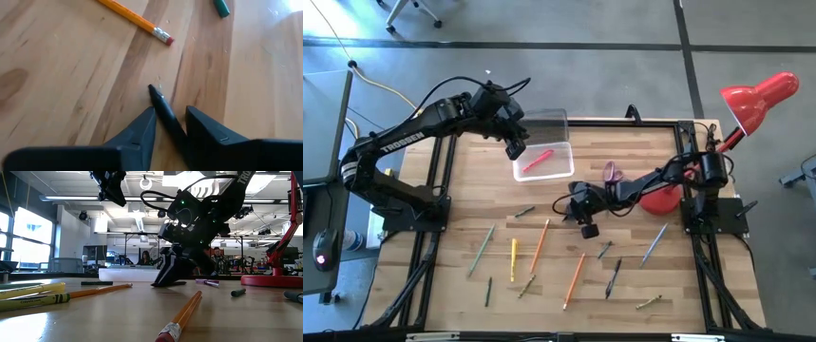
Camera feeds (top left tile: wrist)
The distance from the fingertips to the black pen at (161,107) is 2.2 centimetres.
